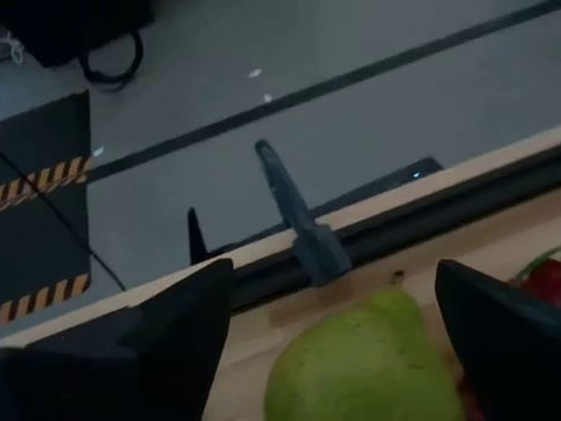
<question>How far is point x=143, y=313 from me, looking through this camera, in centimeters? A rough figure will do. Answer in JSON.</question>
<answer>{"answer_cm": 7}</answer>
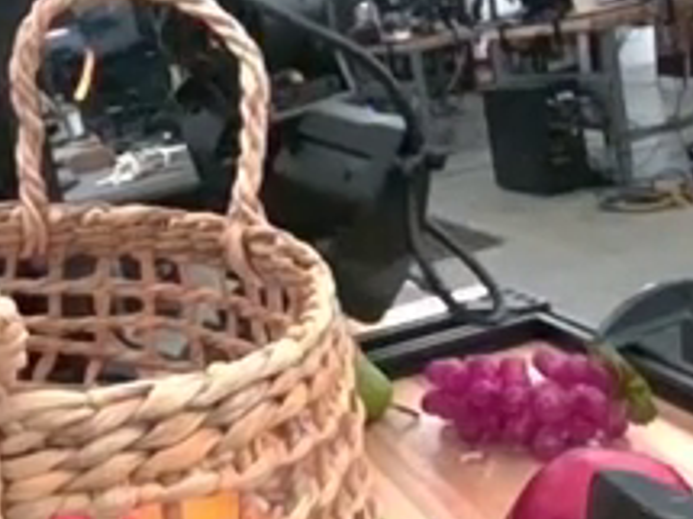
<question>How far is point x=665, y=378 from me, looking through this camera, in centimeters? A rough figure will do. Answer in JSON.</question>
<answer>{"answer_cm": 68}</answer>
